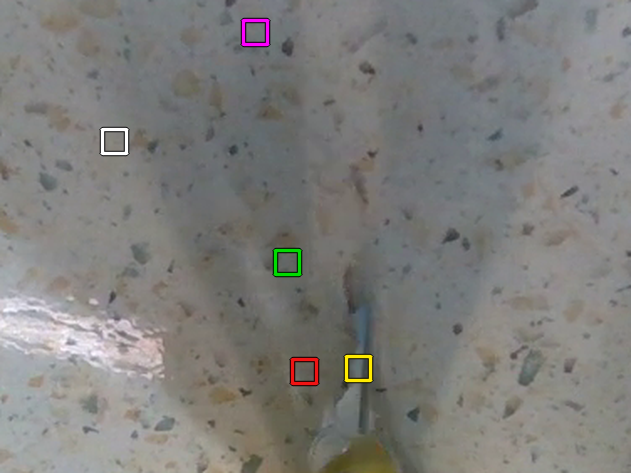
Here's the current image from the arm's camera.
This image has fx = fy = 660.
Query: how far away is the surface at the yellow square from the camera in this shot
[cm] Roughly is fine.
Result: 9 centimetres
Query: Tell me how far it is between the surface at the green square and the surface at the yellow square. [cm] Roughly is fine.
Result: 2 centimetres
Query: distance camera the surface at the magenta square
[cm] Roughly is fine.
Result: 8 centimetres
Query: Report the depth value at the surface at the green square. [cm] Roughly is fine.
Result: 9 centimetres
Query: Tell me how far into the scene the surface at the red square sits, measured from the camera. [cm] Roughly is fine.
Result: 9 centimetres
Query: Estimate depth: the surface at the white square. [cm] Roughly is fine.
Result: 8 centimetres
